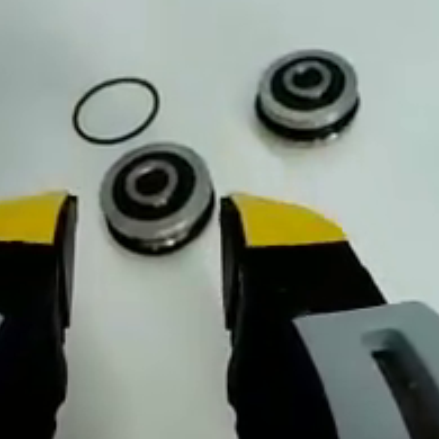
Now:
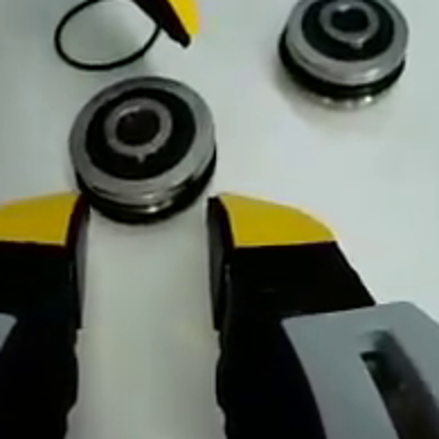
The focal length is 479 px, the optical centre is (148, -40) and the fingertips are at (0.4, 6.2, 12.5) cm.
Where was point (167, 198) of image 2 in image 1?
[179, 232]
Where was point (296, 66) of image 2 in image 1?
[269, 120]
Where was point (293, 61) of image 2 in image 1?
[267, 116]
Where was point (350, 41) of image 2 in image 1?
[309, 95]
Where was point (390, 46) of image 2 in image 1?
[342, 93]
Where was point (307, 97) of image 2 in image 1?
[282, 143]
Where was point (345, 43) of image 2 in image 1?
[306, 97]
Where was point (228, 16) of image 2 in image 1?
[212, 85]
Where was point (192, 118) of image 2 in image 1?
[192, 170]
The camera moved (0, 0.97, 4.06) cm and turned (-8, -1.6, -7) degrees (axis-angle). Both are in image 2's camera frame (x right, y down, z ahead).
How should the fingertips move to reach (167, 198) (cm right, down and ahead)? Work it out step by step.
Same point in image 1: (179, 232)
Lens distortion: too large to triangulate
Depth by eye ≈ 11.5 cm
Right of the camera ≈ 0.5 cm
Down from the camera ≈ 6.2 cm
Offset = (right, down, depth) − fingertips = (0.5, 6.2, 11.5) − (0.4, 6.2, 12.5) = (0.1, 0.0, -1.0) cm
Between the fingers? yes
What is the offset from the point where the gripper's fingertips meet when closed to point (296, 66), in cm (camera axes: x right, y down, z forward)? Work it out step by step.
Same point in image 1: (269, 120)
Lens distortion: significant, but it mostly cancels in the depth
With the camera's turn undone = (269, 120) rotated by (8, 1.6, 7) degrees = (263, 63)
Parallax in x = 263 − 296 = -33 px
Pixels from centre = 263 − 148 = 115 px
Depth = (focal length × move right − pixels from centre × move ahead) ÷ parallax = (479 × 0 − 115 × 4.06) ÷ (-33) = (0 − 466.9) ÷ (-33) = -466.9 ÷ (-33) = 14.1 cm
Right of the camera ≈ 4.6 cm
Down from the camera ≈ 3.3 cm
Offset = (right, down, depth) − fingertips = (4.6, 3.3, 14.1) − (0.4, 6.2, 12.5) = (4.2, -2.9, 1.6) cm
Between the fingers? no
